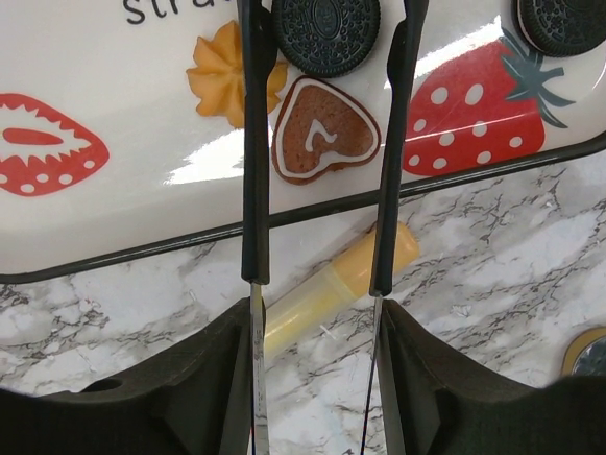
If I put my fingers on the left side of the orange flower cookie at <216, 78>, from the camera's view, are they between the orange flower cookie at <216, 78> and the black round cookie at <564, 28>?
no
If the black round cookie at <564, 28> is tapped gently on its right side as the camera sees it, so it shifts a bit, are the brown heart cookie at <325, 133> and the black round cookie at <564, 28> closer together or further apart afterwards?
closer together
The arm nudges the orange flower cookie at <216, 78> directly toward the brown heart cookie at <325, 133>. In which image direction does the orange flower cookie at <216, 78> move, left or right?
right
